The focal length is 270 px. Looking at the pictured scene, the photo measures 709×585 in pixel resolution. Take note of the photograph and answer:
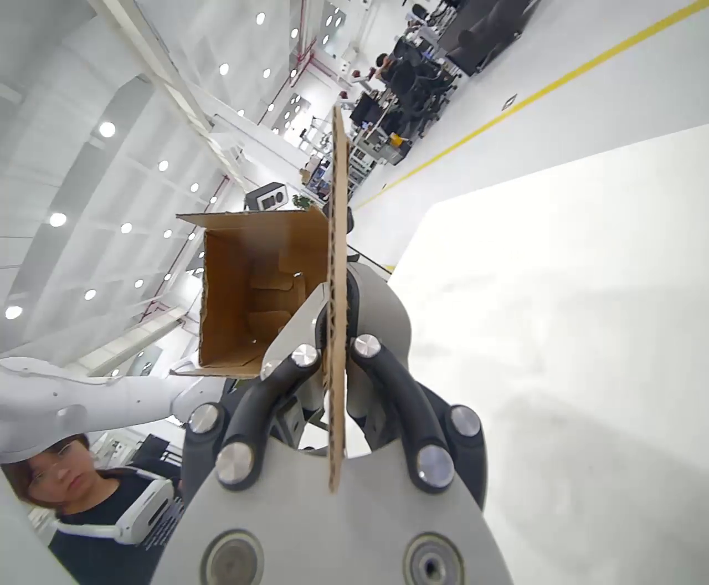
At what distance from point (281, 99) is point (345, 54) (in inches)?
74.28

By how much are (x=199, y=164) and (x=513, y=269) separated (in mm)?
6869

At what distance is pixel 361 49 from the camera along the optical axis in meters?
5.932

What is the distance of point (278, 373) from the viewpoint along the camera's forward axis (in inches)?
3.15

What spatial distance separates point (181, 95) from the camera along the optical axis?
4.027m

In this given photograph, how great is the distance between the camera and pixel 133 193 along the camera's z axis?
4531mm

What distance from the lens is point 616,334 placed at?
0.207m

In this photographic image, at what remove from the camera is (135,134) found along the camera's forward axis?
4.069 m

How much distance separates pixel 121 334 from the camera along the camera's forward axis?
214.71 inches

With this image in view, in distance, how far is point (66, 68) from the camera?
9.444ft

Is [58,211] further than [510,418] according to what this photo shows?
Yes

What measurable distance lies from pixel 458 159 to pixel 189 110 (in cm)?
453.0

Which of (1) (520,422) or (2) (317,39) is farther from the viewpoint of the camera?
(2) (317,39)

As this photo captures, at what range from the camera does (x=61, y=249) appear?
3.748 meters

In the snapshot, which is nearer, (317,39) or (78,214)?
(78,214)

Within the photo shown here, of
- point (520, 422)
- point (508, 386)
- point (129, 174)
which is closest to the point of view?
point (520, 422)

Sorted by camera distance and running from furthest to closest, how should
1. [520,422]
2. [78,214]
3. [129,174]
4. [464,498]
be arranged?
[129,174] → [78,214] → [520,422] → [464,498]

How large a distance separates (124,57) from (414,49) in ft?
13.481

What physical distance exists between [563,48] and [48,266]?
645.5 centimetres

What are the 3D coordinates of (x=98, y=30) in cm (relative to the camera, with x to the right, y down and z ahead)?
(-307.2, -323.6, 295.4)

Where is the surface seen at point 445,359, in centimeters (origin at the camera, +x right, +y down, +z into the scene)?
(15.3, 11.3, 38.7)

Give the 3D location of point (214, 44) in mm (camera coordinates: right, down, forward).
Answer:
(-2231, -4231, 4412)

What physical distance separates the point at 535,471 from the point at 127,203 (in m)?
6.022
